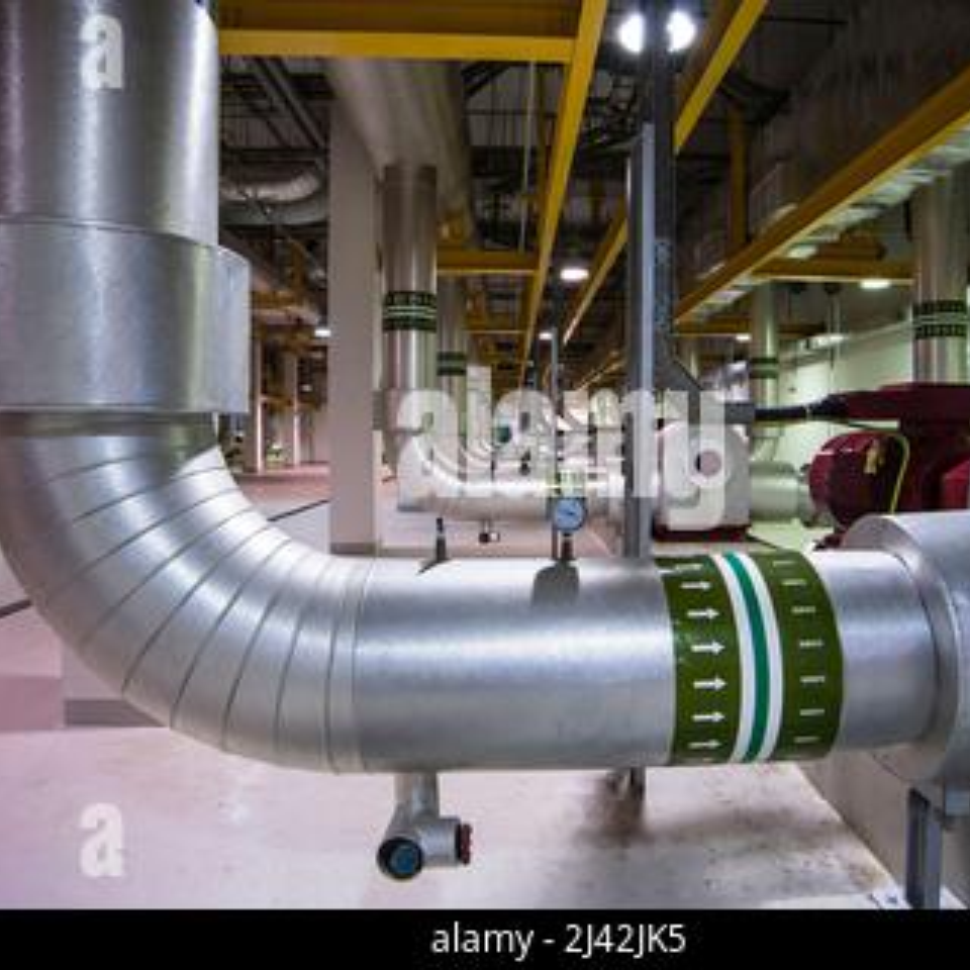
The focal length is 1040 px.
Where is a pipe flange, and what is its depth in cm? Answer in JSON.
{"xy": [46, 304], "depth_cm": 196.1}
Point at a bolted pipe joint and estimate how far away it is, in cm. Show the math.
Location: (419, 832)
Edges: (416, 774), (422, 871)
Apparent size = √((422 − 416)² + (871 − 774)²) = 97 px
Actual size ≈ 20.8 cm
Distance from the camera = focal length × actual size / apparent size = 1040 × 20.8 / 97 = 223.0 cm
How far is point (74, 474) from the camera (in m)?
2.07
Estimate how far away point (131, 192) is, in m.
2.04
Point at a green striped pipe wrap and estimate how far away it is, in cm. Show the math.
Location: (753, 659)
Edges: (735, 553), (768, 759)
Apparent size = √((768 − 735)² + (759 − 553)²) = 209 px
Actual size ≈ 44.0 cm
Distance from the camera = focal length × actual size / apparent size = 1040 × 44.0 / 209 = 218.9 cm
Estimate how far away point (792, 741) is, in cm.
222.8
